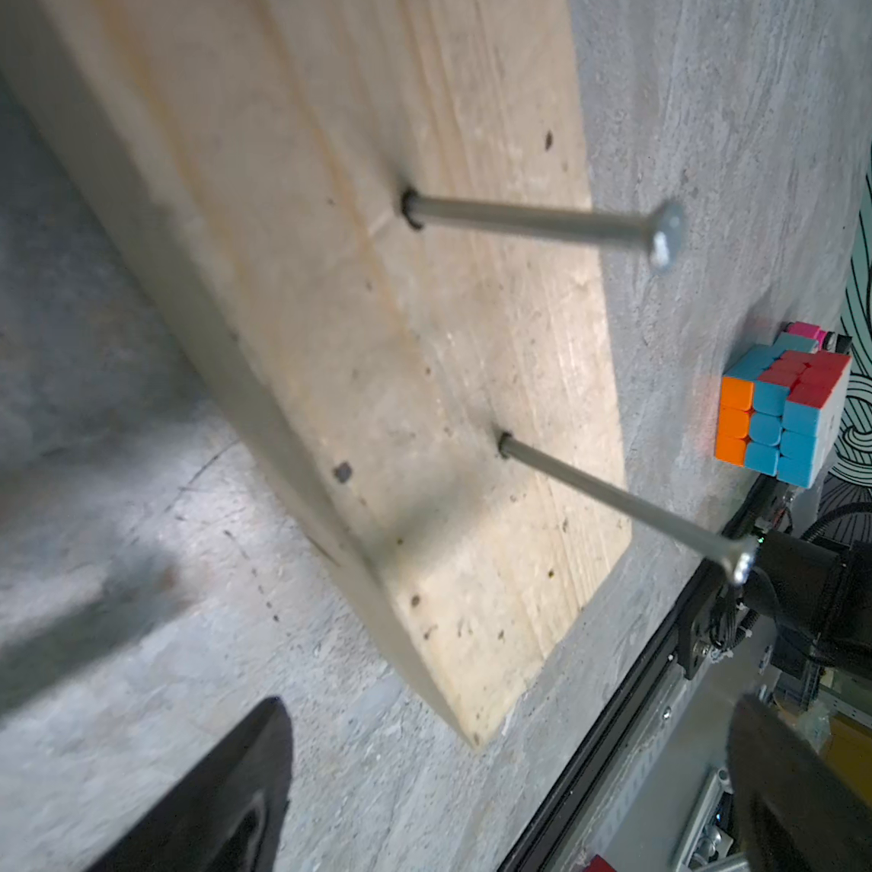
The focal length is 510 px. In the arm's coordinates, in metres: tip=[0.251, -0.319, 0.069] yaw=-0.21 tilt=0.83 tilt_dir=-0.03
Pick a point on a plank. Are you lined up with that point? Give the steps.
Plank: pixel (241, 96)
Where the gripper would land if lowered straight down: (438, 658)
Error right in the image ≈ -0.026 m
Error up in the image ≈ 0.094 m
Image right, in the arm's axes = (cos(yaw), sin(yaw)) = (cos(-0.21), sin(-0.21)) = (0.978, -0.208)
Image up, in the arm's axes = (-sin(yaw), cos(yaw)) = (0.208, 0.978)
Move = error right × image right + error up × image up = -0.026 × (0.978, -0.208) + 0.094 × (0.208, 0.978) = (-0.006, 0.097) m
New position = tip + move = (0.251, -0.319) + (-0.006, 0.097) = (0.245, -0.222) m
Length of the move = √((-0.006)² + 0.097²) = 0.097 m
Lined up (within 0.02 m)? 0.097 ≥ 0.02, so no
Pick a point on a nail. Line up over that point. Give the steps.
Nail: pixel (652, 232)
Where the gripper would land if lowered straight down: (438, 658)
Error right in the image ≈ -0.005 m, after correcting for the viewing angle (in raw pixels, the point is right of the landing spot)
Error up in the image ≈ 0.080 m
Image right, in the arm's axes = (cos(yaw), sin(yaw)) = (cos(-0.21), sin(-0.21)) = (0.978, -0.208)
Image up, in the arm's axes = (-sin(yaw), cos(yaw)) = (0.208, 0.978)
Move = error right × image right + error up × image up = -0.005 × (0.978, -0.208) + 0.080 × (0.208, 0.978) = (0.012, 0.079) m
New position = tip + move = (0.251, -0.319) + (0.012, 0.079) = (0.263, -0.240) m
Length of the move = √(0.012² + 0.079²) = 0.080 m
Lined up already (within 0.02 m)? 0.080 ≥ 0.02, so no
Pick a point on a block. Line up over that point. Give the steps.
Block: pixel (764, 429)
Where the gripper would land if lowered straight down: (438, 658)
Error right in the image ≈ 0.249 m
Error up in the image ≈ -0.021 m, after correcting for the viewing angle (in raw pixels, the point is above the landing spot)
Image right, in the arm's axes = (cos(yaw), sin(yaw)) = (cos(-0.21), sin(-0.21)) = (0.978, -0.208)
Image up, in the arm's axes = (-sin(yaw), cos(yaw)) = (0.208, 0.978)
Move = error right × image right + error up × image up = 0.249 × (0.978, -0.208) + (-0.021) × (0.208, 0.978) = (0.239, -0.072) m
New position = tip + move = (0.251, -0.319) + (0.239, -0.072) = (0.490, -0.391) m
Length of the move = √(0.239² + (-0.072)²) = 0.250 m
Lined up already (within 0.02 m)? 0.250 ≥ 0.02, so no
